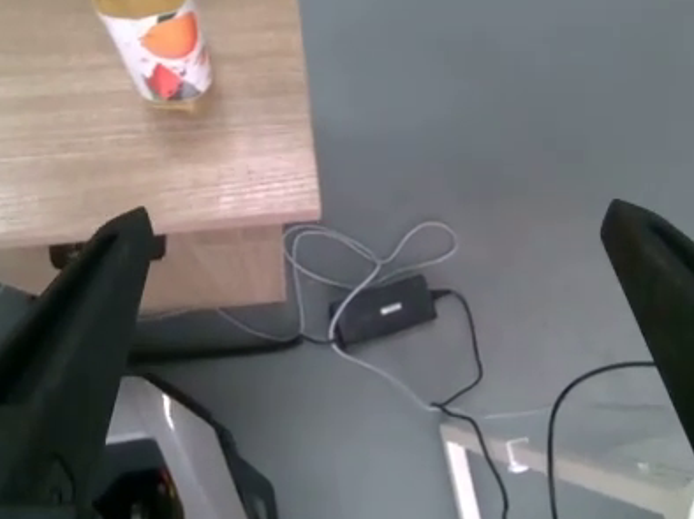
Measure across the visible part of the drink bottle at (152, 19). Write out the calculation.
Actual size ≈ 5.6 cm
Opposite edges: (108, 30), (196, 10)
Apparent size = √((196 − 108)² + (30 − 10)²) = 90 px
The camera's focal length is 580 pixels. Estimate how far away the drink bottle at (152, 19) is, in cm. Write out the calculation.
Distance from the camera = focal length × actual size / apparent size = 580 × 5.6 / 90 = 36.1 cm
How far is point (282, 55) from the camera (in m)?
0.50
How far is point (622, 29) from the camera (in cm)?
145.1
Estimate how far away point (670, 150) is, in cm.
137.2
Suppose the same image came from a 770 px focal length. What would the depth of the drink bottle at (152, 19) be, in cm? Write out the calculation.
Distance from the camera = focal length × actual size / apparent size = 770 × 5.6 / 90 = 47.9 cm
